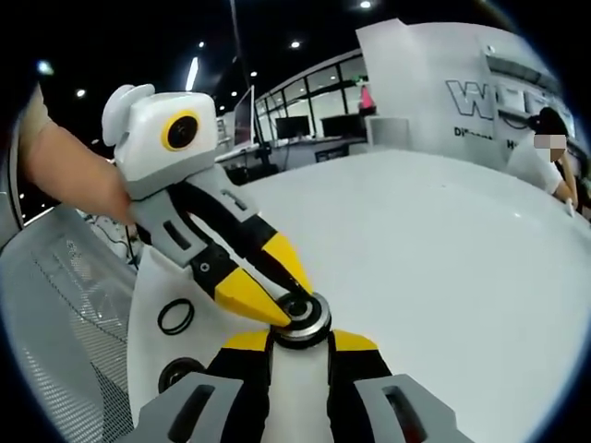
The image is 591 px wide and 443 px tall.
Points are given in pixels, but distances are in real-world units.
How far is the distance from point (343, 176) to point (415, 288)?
1.314 feet

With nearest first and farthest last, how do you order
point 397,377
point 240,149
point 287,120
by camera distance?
1. point 397,377
2. point 240,149
3. point 287,120

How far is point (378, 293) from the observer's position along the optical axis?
0.486ft

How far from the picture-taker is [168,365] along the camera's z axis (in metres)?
0.086

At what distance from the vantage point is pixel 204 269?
103mm

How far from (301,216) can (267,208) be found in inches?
3.51

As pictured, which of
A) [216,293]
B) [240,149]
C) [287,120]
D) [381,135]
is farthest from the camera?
[287,120]

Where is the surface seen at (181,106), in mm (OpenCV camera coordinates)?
(-70, -77, 83)

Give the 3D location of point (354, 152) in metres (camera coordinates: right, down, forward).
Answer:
(0.624, -0.914, 1.984)

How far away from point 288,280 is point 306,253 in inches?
3.52

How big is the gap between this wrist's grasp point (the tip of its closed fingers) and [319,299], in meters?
0.020

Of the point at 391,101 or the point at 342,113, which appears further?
the point at 342,113

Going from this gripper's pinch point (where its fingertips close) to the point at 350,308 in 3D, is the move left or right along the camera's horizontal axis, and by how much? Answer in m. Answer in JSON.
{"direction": "right", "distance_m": 0.037}

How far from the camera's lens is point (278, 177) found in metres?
0.585

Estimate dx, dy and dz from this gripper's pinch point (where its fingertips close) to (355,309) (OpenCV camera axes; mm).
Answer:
(41, -4, 14)

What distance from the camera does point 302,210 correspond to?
1.058ft

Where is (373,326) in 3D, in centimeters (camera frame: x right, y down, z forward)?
(5.4, 6.6, 12.3)

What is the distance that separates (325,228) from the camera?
25.9 cm

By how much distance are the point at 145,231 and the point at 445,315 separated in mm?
226

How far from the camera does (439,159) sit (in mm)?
662

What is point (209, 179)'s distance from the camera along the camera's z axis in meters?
0.139

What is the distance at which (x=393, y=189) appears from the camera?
1.180 feet

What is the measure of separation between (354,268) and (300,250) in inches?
2.62

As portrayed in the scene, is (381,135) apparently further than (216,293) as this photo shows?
Yes

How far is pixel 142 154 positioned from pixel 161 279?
192 millimetres

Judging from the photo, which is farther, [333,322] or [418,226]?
[418,226]

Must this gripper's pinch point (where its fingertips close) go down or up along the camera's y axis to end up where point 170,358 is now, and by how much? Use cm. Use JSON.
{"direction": "down", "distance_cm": 3.9}
